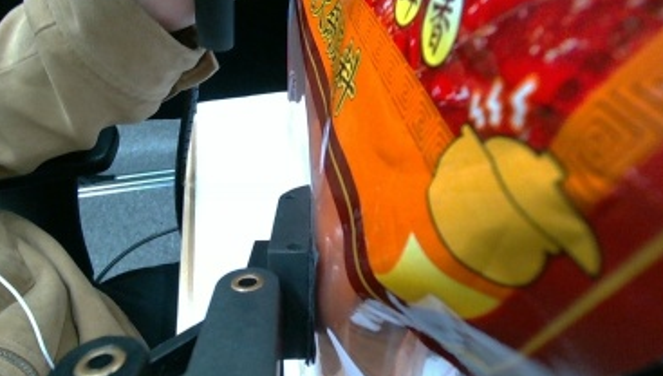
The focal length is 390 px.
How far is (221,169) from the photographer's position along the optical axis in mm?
411

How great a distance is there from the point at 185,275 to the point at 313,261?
26.7 centimetres

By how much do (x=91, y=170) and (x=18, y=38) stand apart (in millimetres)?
167

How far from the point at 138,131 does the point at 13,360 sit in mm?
1483

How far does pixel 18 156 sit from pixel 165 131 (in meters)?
1.301

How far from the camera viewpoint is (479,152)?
48 millimetres

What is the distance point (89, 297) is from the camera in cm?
32.5

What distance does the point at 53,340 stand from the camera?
0.270m

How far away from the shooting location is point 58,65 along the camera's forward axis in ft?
0.920

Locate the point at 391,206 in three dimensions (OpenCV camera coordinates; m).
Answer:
(0.009, 0.003, 0.062)

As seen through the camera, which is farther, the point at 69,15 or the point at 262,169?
the point at 262,169

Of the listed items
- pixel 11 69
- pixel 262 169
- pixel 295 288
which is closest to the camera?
pixel 295 288

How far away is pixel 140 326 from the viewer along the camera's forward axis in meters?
0.387

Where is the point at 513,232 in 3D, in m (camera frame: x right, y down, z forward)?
(0.020, 0.005, 0.044)

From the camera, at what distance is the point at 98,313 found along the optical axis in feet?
1.053

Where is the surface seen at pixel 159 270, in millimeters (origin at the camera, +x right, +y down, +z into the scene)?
(-195, 94, 440)

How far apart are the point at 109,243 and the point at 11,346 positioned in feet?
3.397

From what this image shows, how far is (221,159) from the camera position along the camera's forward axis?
1.384 ft

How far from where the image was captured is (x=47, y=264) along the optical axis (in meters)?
0.326

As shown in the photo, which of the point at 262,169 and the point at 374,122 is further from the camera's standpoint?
the point at 262,169

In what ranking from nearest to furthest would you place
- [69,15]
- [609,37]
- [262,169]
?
[609,37] < [69,15] < [262,169]

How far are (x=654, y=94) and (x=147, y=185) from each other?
1.472 metres
